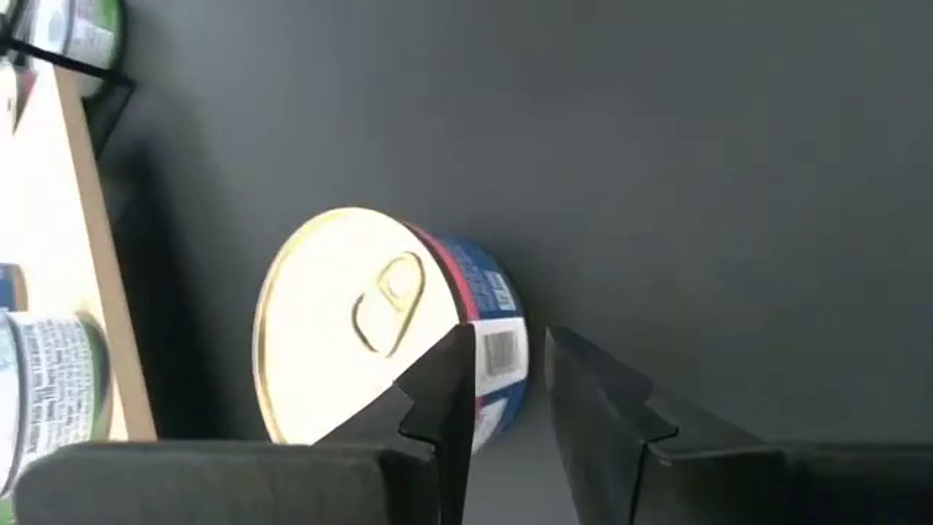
1. What's the distance from my viewpoint to the can near (79, 26)?
Its depth is about 0.324 m.
2. How long does the pull-tab tin near (387, 304) measure from end to end?
It's 0.030 m long.
3. What's the distance to the pull-tab tin near (387, 304) from the camera position?
About 0.131 m from the camera.
